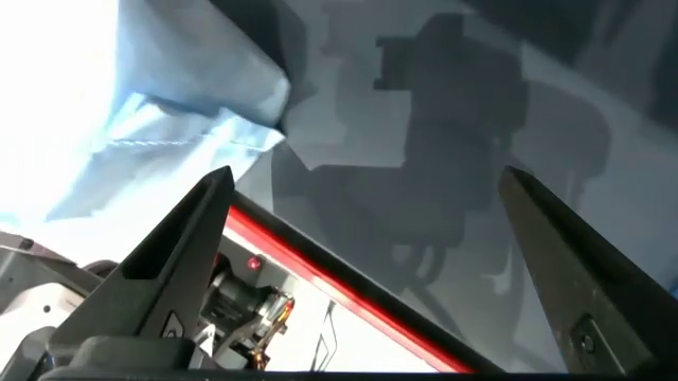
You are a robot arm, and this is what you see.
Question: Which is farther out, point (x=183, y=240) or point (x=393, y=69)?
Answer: Point (x=393, y=69)

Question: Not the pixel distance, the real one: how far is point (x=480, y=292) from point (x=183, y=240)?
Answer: About 13.6 centimetres

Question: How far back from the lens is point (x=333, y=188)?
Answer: About 17.0 centimetres

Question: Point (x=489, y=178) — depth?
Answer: About 16.2 centimetres

